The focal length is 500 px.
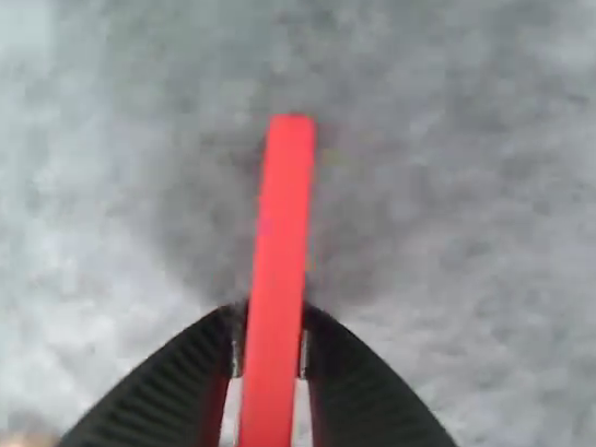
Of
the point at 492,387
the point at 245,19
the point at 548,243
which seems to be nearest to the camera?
the point at 245,19

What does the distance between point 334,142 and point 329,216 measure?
1.7cm

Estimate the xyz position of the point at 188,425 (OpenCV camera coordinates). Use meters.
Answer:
(-0.019, 0.035, 0.086)

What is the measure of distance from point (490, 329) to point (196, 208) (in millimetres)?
75

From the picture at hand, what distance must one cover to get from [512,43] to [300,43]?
0.04 meters

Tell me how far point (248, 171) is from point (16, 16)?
49 mm

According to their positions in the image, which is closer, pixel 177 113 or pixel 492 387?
pixel 177 113

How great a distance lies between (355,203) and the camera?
10.4 cm

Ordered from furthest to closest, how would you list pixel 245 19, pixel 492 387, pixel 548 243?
pixel 492 387
pixel 548 243
pixel 245 19

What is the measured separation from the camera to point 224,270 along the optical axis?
11.3 centimetres

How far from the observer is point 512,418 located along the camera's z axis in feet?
0.44

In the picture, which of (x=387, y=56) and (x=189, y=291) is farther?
(x=189, y=291)

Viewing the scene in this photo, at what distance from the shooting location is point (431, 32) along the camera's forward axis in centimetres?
8.8

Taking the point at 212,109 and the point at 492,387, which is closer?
the point at 212,109

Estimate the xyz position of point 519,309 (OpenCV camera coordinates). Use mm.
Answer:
(51, 20, 117)

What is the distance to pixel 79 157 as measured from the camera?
0.328ft

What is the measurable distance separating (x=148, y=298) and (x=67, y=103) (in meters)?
0.05

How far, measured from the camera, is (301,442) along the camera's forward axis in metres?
0.14

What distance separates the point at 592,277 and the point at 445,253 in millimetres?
33

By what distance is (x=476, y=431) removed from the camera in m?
0.14

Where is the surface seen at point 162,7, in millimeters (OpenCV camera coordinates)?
(-23, -37, 86)

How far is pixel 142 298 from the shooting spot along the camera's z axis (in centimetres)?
11.8

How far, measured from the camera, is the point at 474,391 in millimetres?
130
